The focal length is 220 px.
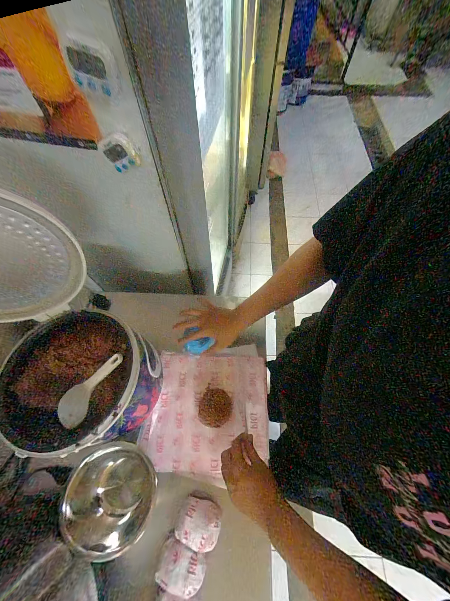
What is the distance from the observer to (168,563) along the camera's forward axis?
408mm

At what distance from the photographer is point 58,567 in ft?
1.261

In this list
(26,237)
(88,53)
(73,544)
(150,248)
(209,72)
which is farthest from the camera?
(150,248)

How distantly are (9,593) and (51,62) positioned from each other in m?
0.770

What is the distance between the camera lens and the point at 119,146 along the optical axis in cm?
38.2

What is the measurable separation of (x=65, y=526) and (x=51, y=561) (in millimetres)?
46

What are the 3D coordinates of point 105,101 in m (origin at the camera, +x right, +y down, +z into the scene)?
(-0.173, -0.289, 0.326)

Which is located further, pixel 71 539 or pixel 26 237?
pixel 71 539

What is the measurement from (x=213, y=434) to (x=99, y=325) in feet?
1.176

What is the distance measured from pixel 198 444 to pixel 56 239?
0.508 m

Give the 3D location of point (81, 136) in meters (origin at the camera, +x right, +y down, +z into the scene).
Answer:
(-0.253, -0.289, 0.396)

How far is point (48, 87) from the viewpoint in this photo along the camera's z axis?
1.097ft

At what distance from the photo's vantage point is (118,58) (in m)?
0.290

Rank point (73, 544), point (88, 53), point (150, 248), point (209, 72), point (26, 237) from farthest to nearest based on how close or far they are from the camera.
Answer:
point (150, 248)
point (209, 72)
point (73, 544)
point (26, 237)
point (88, 53)

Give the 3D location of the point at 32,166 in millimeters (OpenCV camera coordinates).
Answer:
(-404, -281, 471)

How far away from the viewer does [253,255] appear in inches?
79.47

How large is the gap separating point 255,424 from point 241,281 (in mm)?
1387

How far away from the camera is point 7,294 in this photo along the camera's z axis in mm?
398

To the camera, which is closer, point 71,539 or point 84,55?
point 84,55

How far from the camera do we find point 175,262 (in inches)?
28.58

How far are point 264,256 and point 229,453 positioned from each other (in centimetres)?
181.7

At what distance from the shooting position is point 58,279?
1.375 ft
